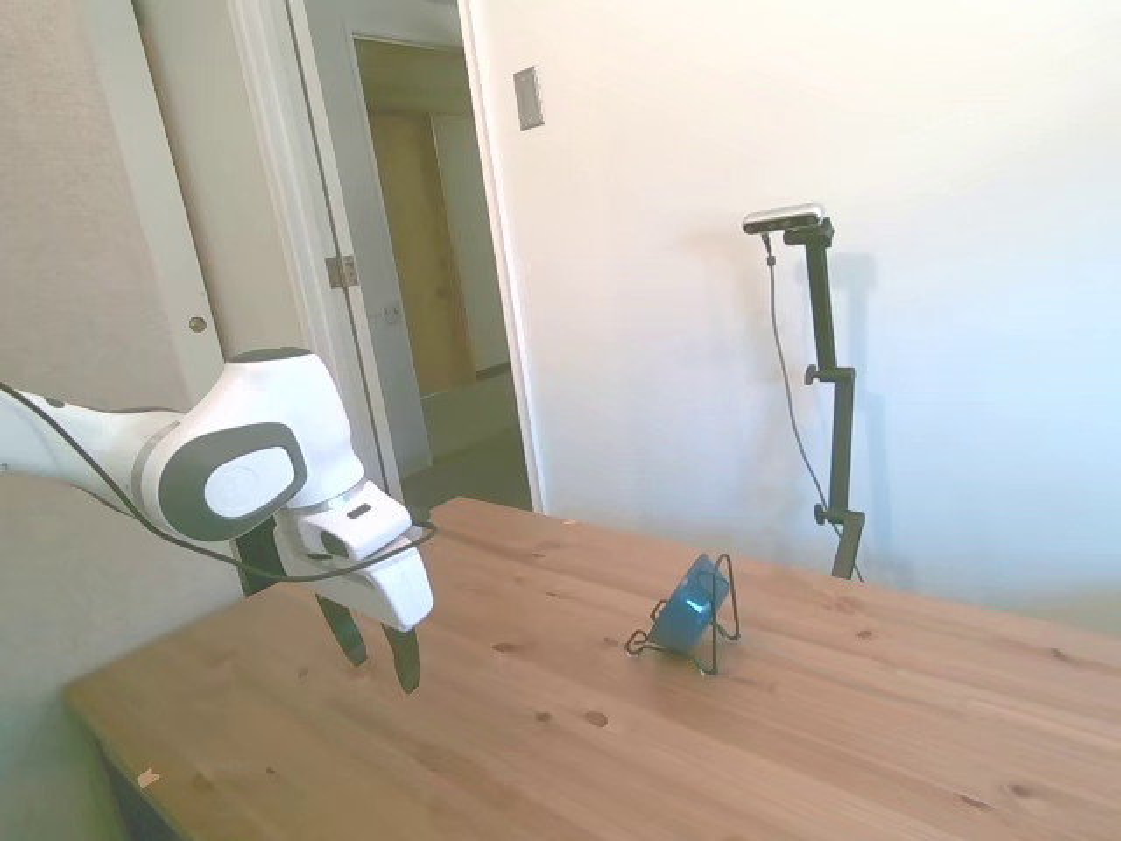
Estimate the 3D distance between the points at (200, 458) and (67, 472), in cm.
13.0
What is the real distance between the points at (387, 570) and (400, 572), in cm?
1.2
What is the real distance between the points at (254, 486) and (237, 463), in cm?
2.3
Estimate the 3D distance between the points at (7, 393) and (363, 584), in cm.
30.4
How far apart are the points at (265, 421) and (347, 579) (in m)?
0.175
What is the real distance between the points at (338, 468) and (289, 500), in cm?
5.5
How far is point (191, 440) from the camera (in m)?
0.510
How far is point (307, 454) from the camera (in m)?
0.575
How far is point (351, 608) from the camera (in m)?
0.721
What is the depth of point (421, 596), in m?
0.611
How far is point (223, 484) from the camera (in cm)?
51.2
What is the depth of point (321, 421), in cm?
58.4
